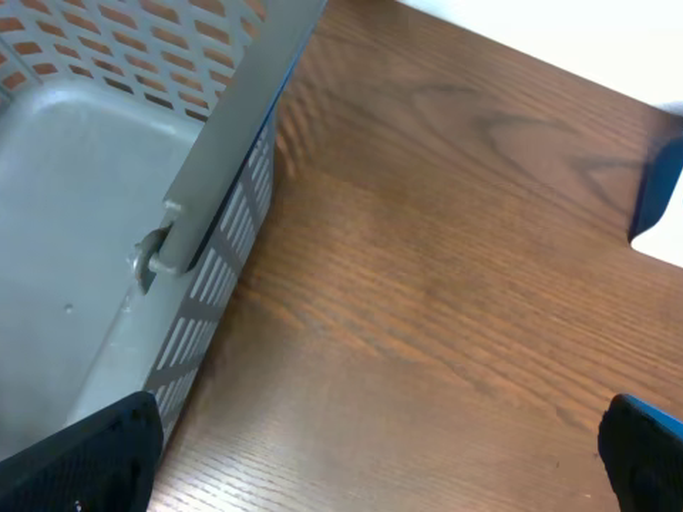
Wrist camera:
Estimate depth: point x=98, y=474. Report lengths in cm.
It's about 8.2cm away.
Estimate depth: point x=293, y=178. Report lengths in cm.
It's about 44.6cm away.
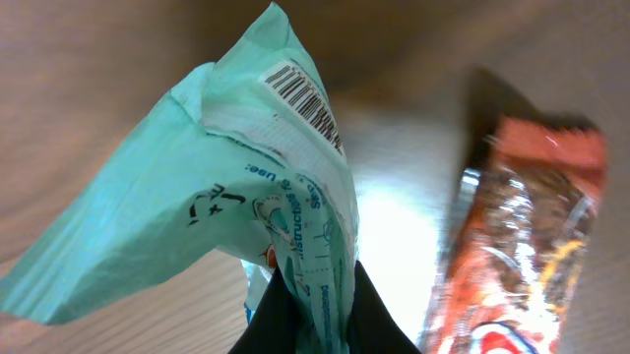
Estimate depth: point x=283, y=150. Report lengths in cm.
It's about 7.3cm away.
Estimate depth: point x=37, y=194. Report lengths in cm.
It's about 13.8cm away.
